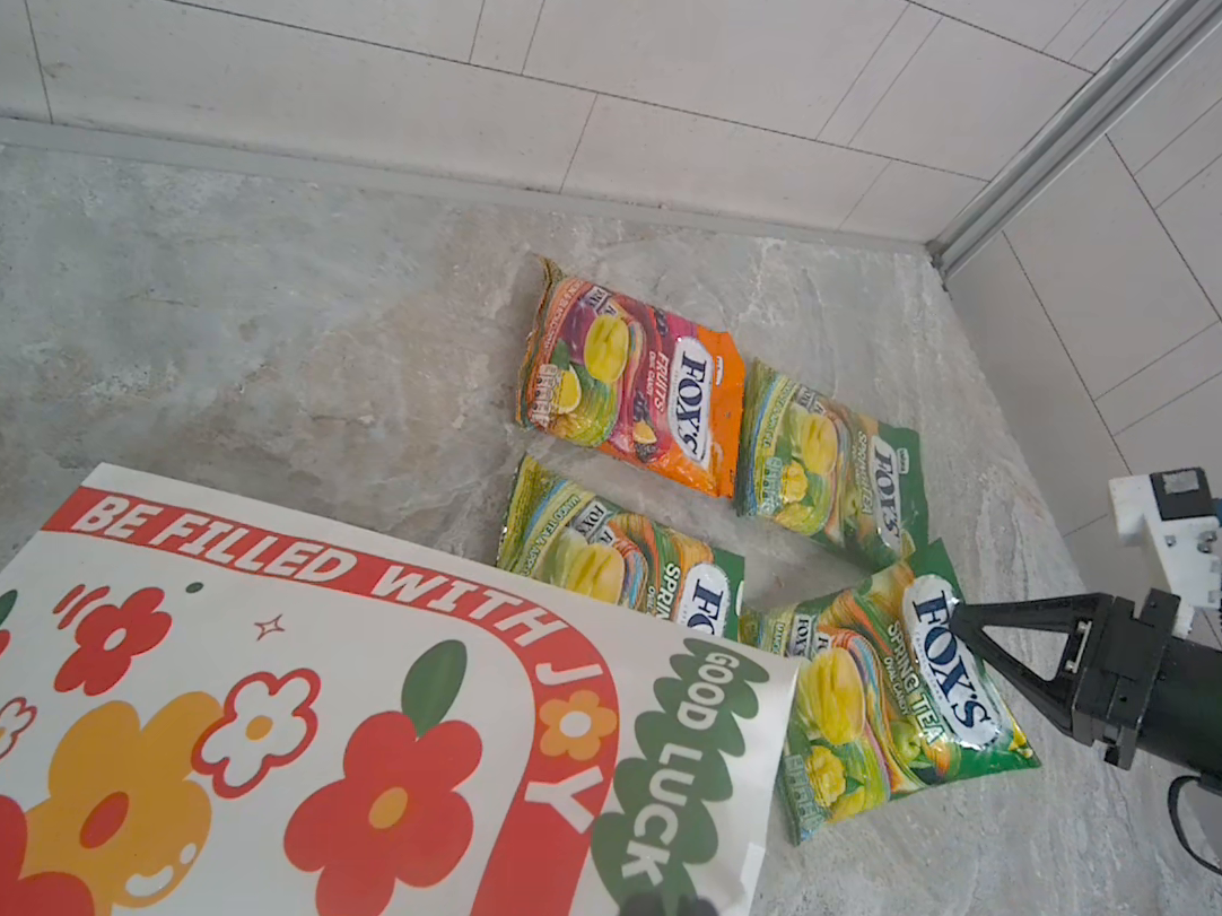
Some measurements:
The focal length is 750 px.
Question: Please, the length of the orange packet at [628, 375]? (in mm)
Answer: Roughly 163 millimeters

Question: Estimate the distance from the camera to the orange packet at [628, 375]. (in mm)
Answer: Roughly 508 millimeters

